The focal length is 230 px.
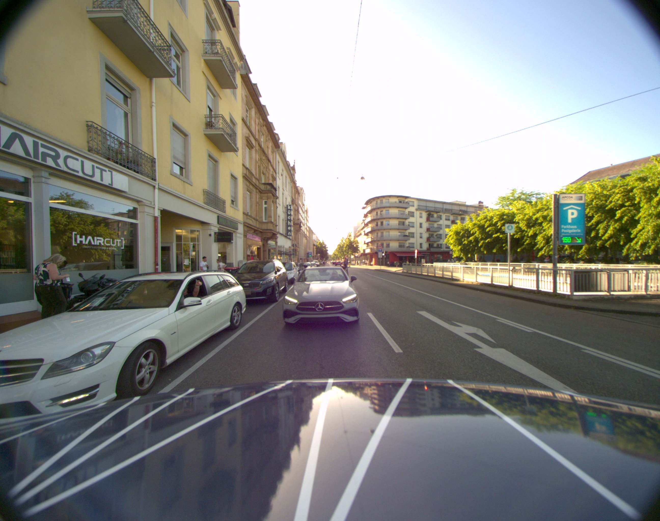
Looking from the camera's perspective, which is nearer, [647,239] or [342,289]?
[342,289]

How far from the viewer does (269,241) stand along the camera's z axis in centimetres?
2472

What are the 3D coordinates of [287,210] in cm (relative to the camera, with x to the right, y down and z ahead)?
(-705, -834, 3687)

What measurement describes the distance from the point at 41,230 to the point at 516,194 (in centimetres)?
5658

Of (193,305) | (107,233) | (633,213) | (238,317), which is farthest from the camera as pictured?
(633,213)

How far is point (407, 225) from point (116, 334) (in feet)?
210

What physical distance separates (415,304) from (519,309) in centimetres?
337

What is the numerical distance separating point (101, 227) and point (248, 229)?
973cm

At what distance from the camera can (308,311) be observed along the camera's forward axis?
16.9 feet

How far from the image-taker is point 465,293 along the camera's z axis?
1167cm

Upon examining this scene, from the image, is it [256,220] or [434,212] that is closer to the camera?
[256,220]

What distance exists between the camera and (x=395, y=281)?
17504 millimetres

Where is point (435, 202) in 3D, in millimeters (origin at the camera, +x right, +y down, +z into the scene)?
(29401, -17048, 65688)

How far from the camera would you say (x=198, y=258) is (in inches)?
518

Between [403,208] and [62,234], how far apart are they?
6214 centimetres

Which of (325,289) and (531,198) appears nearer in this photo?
(325,289)

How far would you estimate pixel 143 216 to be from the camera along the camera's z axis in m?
8.42

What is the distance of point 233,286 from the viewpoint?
5957mm

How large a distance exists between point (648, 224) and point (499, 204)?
102 feet

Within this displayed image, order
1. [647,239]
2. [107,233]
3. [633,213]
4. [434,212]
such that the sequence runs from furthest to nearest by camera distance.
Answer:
[434,212], [633,213], [647,239], [107,233]

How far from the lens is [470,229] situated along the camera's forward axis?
98.5 feet

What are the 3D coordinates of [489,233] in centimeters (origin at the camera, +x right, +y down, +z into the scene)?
(1875, -355, 2754)

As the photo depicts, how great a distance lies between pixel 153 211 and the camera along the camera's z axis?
8.79m
